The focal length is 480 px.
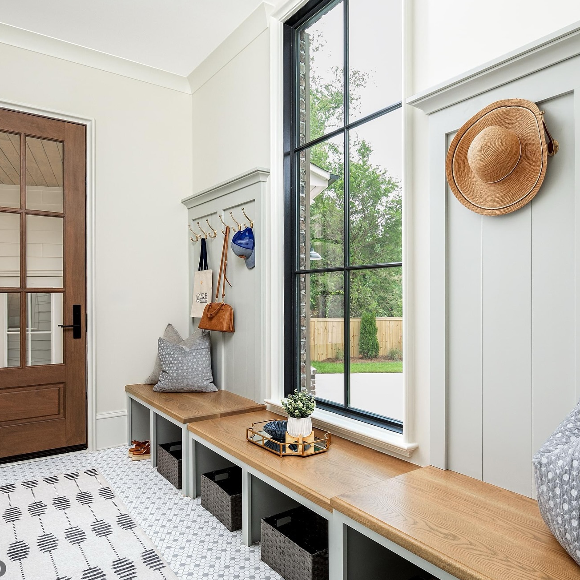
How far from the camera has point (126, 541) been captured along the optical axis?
1994mm

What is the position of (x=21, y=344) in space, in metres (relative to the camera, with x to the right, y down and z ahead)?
(-1.68, 0.34, 3.01)

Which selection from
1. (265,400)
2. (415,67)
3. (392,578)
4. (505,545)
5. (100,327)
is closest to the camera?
(505,545)

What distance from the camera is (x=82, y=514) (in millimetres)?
2238

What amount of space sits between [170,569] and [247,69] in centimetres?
269

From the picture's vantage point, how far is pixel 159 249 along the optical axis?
355 centimetres

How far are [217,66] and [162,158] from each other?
77 cm

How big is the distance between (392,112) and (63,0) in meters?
2.01

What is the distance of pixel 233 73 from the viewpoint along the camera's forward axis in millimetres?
3145

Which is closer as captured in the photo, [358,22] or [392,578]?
[392,578]

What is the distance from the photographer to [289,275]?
2.70 meters

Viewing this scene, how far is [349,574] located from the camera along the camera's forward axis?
147 cm

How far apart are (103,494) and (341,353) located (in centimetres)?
142

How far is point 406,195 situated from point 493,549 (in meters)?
1.22

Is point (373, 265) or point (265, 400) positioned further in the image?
point (265, 400)

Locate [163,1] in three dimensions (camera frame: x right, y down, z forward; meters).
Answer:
(-0.71, -1.62, 2.69)

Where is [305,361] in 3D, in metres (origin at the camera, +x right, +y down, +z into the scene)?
(0.09, 0.39, 2.64)

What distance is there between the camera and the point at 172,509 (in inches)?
90.8

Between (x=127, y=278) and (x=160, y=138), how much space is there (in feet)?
3.52

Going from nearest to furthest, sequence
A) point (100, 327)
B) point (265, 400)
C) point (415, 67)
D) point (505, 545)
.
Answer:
1. point (505, 545)
2. point (415, 67)
3. point (265, 400)
4. point (100, 327)

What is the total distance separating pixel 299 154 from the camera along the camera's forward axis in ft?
8.76

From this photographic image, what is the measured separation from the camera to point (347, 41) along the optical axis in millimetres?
2316

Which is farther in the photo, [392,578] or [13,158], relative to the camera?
[13,158]
